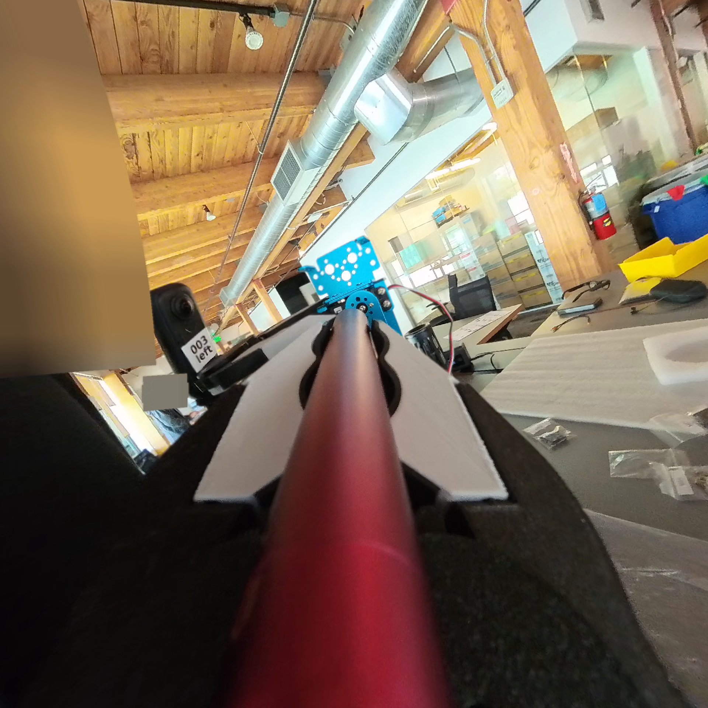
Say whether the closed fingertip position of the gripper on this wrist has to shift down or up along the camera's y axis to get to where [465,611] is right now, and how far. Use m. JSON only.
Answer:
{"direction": "down", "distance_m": 0.053}

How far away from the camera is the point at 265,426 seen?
7.9 cm

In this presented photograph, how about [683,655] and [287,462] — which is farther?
[683,655]

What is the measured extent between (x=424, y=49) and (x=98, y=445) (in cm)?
327.5

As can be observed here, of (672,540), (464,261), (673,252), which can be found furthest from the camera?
(464,261)

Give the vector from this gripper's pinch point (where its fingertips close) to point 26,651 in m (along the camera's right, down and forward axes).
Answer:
(-0.196, 0.193, 0.026)

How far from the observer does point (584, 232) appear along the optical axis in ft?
6.98

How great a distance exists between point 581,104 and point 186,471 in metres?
4.36

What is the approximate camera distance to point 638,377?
42.0cm

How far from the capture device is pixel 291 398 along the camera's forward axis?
0.09 metres

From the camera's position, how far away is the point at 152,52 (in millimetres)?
2024

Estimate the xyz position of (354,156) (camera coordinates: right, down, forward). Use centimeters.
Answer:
(1.4, -301.8, 453.1)

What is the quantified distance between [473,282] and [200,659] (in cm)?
294.8

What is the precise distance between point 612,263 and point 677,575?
2844mm

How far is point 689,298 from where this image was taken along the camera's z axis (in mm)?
998

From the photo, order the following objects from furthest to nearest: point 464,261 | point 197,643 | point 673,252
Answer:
1. point 464,261
2. point 673,252
3. point 197,643

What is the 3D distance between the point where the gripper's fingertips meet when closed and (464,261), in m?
5.00

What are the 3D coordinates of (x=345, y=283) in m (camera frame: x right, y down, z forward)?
(-0.007, -0.059, 0.248)

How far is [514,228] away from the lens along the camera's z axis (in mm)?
3901

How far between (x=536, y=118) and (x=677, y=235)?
2.13 meters

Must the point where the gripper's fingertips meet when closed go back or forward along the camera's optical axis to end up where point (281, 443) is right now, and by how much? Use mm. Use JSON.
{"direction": "back", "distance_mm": 78}

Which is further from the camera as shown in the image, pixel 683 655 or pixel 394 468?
pixel 683 655

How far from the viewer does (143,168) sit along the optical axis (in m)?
2.94

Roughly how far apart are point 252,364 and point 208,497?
0.18m

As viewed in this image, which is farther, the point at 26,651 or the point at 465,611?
the point at 26,651

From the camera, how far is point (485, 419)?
81 mm

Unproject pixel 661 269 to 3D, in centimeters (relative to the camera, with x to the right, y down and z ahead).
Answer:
(128.0, -35.4, 123.6)
